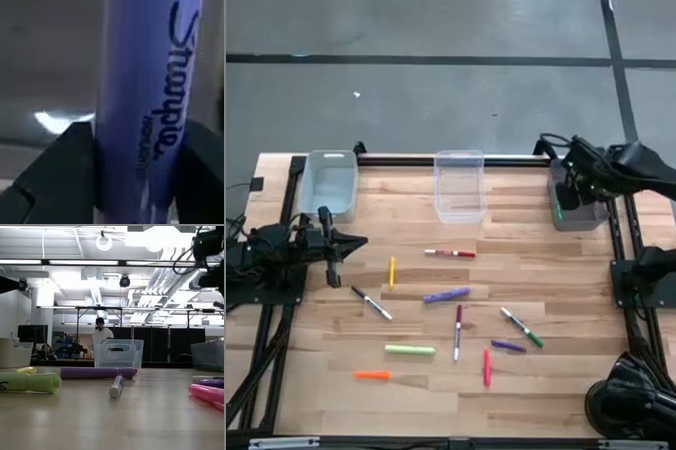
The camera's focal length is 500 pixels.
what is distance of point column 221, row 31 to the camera approx. 29.2 cm
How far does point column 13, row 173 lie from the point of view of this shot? approx. 27.0 cm
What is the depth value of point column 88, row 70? approx. 27.4 cm
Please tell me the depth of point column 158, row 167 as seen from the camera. approx. 9.1 cm
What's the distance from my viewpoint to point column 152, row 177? approx. 9.2 cm
